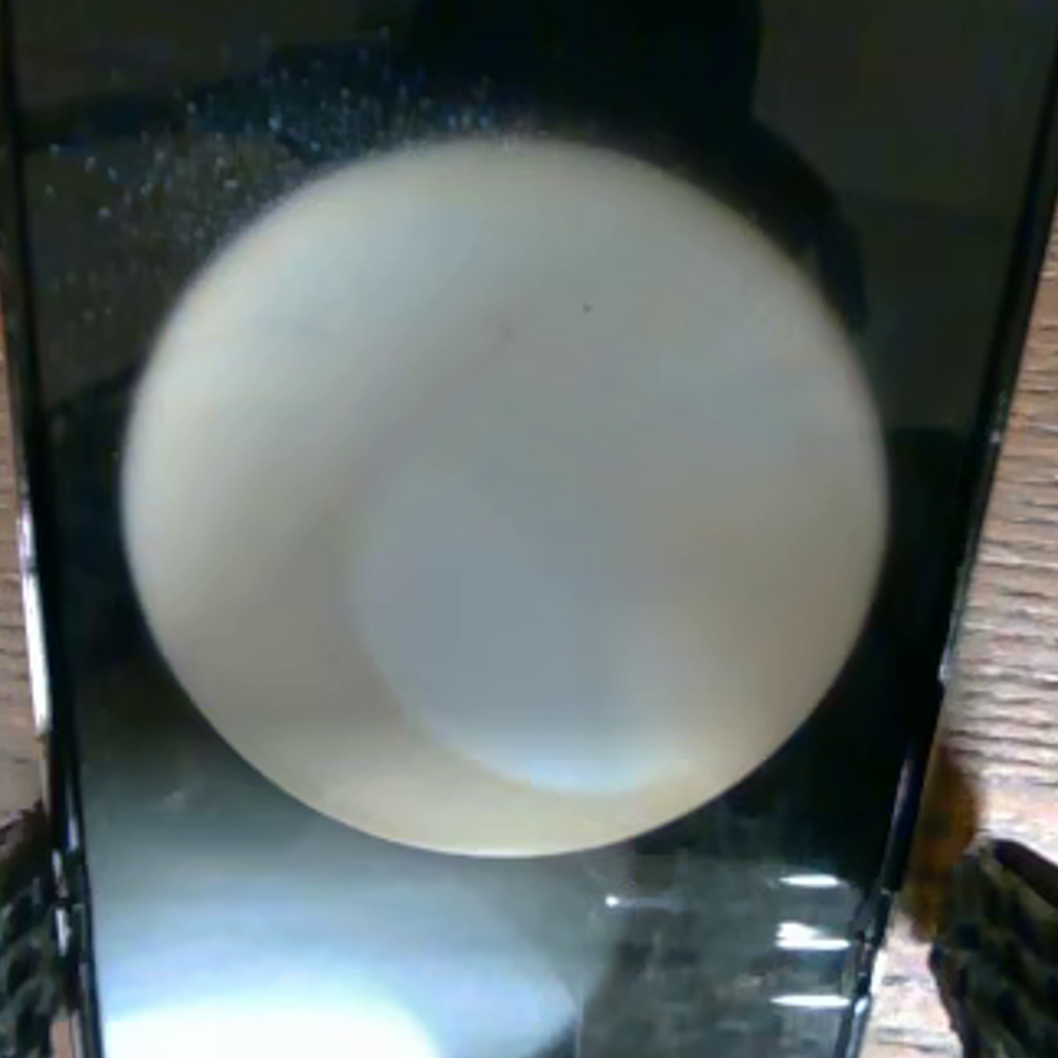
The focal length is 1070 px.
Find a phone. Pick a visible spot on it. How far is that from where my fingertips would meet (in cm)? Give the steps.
Where the fingertips would meet: at (522, 889), depth ~ 9.5 cm
Phone: at (833, 67), depth ~ 7.3 cm
Ahead = object depth - fingertip depth = 7.3 - 9.5 = -2.2 cm
Right of the fingertips ~ 2.2 cm
Down from the fingertips ~ -6.4 cm
Distance = sqrt(ahead**2 + right**2 + down**2) = sqrt((-2.2)**2 + 2.2**2 + (-6.4)**2) = 7.1 cm
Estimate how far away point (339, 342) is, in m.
0.075
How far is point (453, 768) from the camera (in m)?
0.087
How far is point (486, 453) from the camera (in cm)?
7.8
